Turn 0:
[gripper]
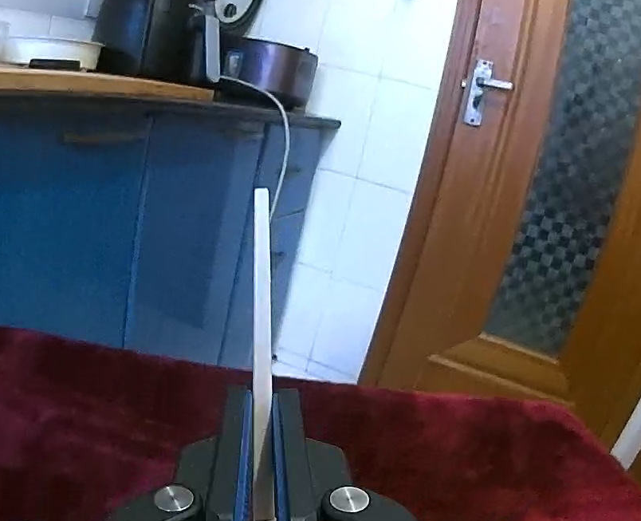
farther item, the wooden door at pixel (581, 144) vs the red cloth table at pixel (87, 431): the wooden door
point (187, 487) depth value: 80 mm
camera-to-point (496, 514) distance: 298 mm
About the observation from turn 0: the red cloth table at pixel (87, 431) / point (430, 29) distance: 1288 mm
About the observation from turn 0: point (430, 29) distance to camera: 1227 mm
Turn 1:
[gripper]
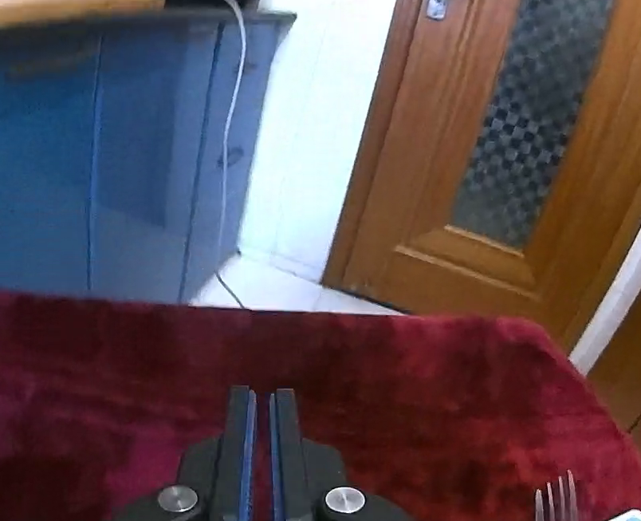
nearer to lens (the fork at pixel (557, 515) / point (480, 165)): the fork at pixel (557, 515)
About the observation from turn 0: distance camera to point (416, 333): 1400 mm
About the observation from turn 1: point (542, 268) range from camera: 1369 mm
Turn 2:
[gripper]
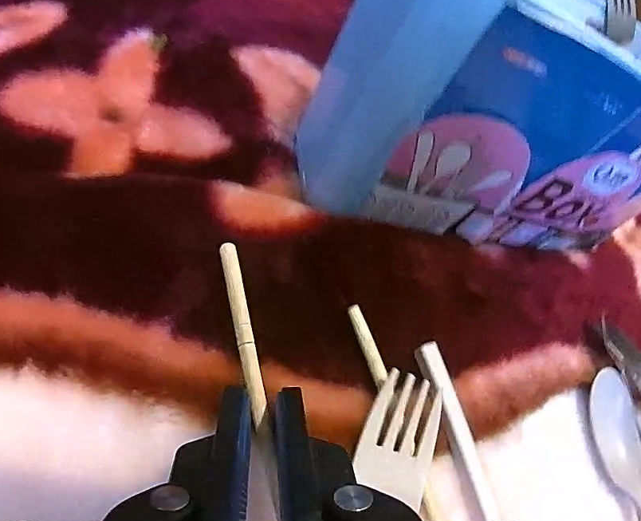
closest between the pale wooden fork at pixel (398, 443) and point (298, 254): the pale wooden fork at pixel (398, 443)
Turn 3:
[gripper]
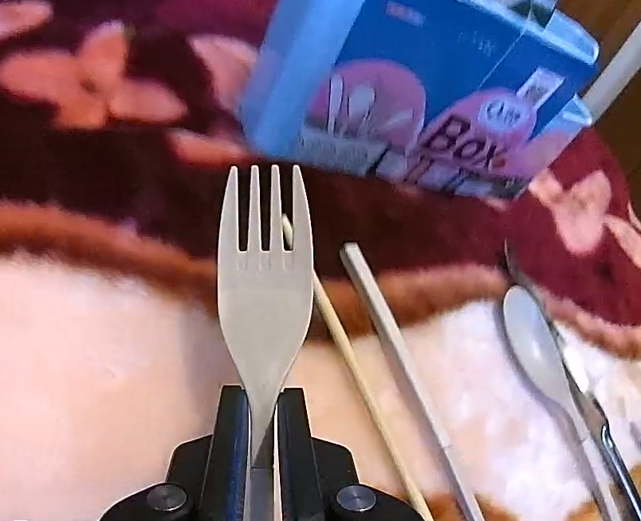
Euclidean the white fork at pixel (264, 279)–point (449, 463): 97 mm
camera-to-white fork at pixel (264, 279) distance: 142 mm
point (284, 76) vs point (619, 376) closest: point (284, 76)
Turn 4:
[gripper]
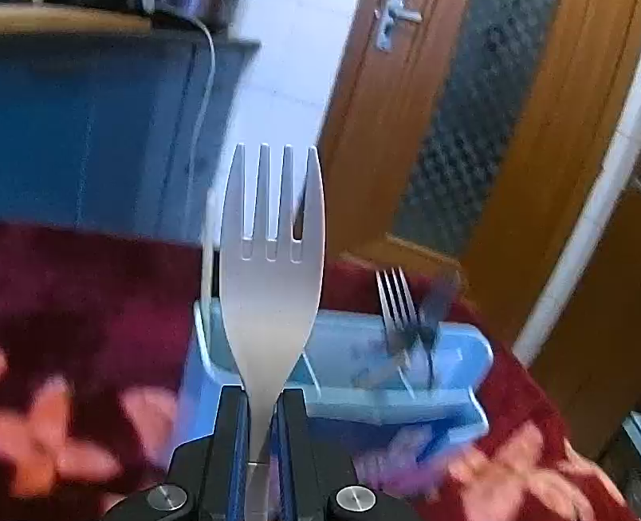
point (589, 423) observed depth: 1049 mm
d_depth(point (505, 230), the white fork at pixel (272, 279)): 1360 mm
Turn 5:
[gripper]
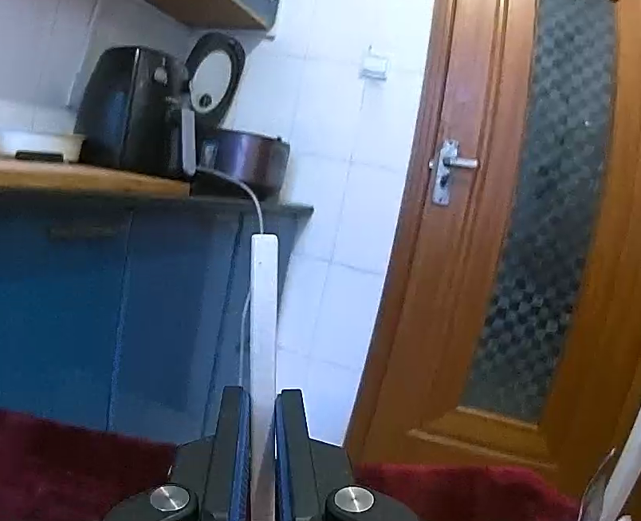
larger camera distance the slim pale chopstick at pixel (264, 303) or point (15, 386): point (15, 386)
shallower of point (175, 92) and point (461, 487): point (461, 487)
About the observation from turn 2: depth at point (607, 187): 179 mm
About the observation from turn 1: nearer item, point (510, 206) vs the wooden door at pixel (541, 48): the wooden door at pixel (541, 48)
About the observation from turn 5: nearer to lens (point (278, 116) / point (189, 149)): point (189, 149)
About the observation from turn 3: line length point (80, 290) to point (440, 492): 146 mm
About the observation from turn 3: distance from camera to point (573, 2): 1180 mm
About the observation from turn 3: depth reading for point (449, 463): 165 mm
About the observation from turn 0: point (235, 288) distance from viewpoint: 1144 mm
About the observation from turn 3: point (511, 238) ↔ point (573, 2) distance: 1351 mm
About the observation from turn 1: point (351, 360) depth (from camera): 390 mm
